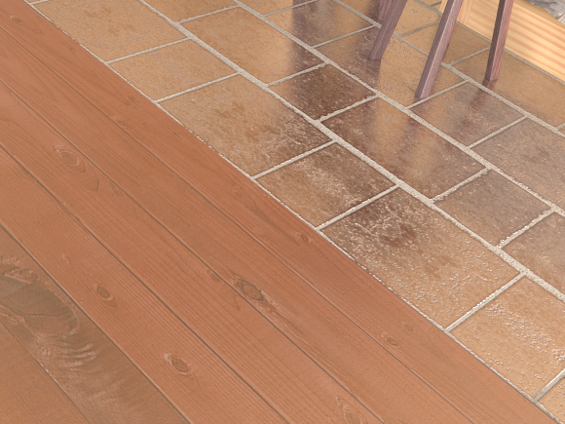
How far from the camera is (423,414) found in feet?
7.25

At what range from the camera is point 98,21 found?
346cm

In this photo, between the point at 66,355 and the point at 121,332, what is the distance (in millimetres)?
155

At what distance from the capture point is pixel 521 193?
9.96 ft

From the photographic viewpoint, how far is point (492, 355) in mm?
2412

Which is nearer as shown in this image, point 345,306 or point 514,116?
point 345,306

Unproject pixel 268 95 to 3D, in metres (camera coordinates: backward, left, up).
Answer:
(-3.25, 0.05, 0.44)

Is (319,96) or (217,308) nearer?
(217,308)

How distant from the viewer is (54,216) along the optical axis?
2545 millimetres

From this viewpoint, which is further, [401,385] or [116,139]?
[116,139]

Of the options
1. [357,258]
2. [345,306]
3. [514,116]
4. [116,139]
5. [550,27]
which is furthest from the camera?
[550,27]

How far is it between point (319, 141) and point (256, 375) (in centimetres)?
110

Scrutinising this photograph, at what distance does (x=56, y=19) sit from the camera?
11.2ft

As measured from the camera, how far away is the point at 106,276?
240 cm

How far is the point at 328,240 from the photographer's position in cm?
267

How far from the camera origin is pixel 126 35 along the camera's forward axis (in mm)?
3416

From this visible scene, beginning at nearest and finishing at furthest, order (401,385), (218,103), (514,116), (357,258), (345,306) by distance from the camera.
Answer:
(401,385), (345,306), (357,258), (218,103), (514,116)

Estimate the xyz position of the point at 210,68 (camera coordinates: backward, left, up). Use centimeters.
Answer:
(-333, 28, 55)

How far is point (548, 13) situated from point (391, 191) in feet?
4.57

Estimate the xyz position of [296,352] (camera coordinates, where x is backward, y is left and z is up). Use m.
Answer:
(-2.30, -0.04, -0.37)

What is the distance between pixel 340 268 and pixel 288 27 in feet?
4.83

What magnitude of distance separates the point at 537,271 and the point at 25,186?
63.3 inches

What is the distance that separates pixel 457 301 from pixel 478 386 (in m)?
0.31
